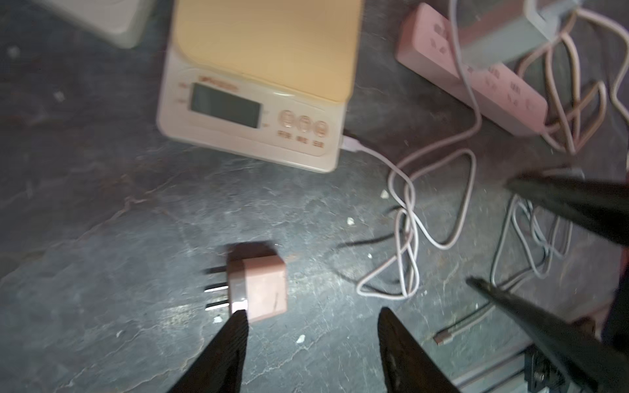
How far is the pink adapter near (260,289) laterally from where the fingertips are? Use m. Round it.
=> 0.04 left
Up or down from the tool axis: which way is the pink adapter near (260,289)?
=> down
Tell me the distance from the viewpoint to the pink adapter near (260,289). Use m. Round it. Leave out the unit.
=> 0.17
